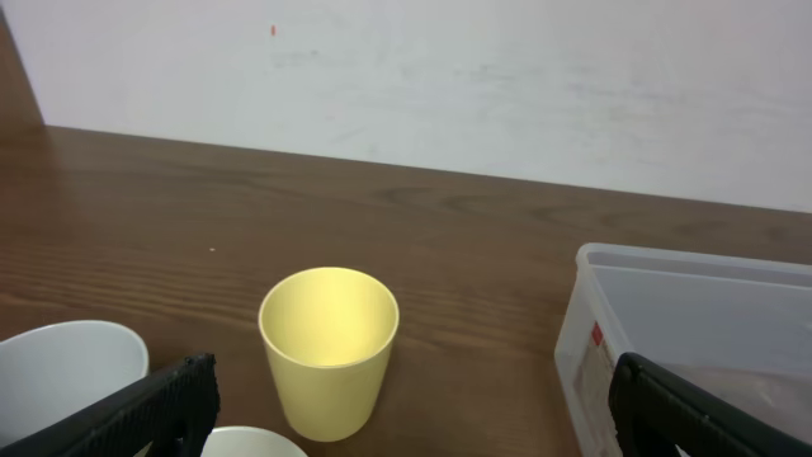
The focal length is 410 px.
To center on the yellow cup at [327, 311], the arm must translate left.
To line the gripper up with the white cup at [74, 361], it needs to move 0.165 meters to the left.
Only counting the approach direction, the yellow cup at [327, 311] is forward of the fingertip plane by 0.141 meters.
Along where the gripper points, the separation between its tips and the white cup at [74, 361] is 0.081 meters.
